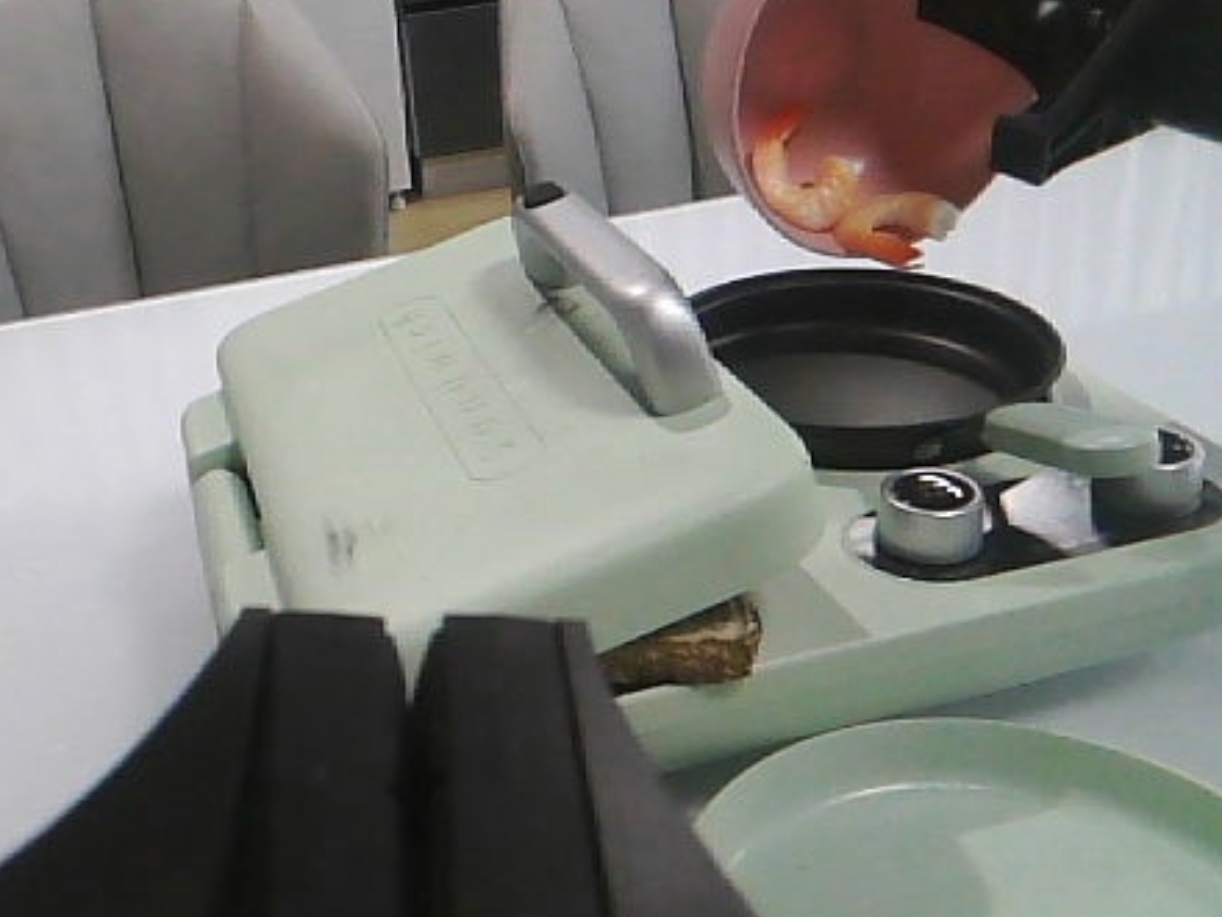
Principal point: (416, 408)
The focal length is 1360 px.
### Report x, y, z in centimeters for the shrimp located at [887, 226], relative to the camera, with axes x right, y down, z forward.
(17.2, -6.6, 50.0)

